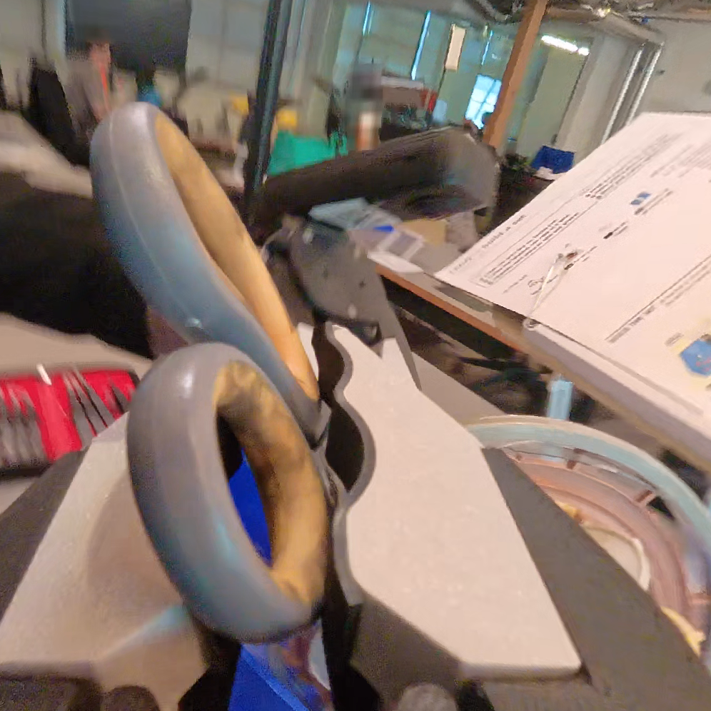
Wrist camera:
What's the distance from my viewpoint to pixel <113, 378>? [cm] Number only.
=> 58.3
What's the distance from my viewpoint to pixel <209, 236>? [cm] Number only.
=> 9.0
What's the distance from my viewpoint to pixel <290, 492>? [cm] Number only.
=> 8.6
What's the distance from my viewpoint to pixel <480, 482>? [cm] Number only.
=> 9.0
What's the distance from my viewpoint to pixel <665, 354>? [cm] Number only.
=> 43.5
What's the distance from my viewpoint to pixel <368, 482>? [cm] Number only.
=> 8.7
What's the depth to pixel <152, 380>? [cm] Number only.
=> 6.8
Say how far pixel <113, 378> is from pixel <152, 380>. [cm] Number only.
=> 56.8
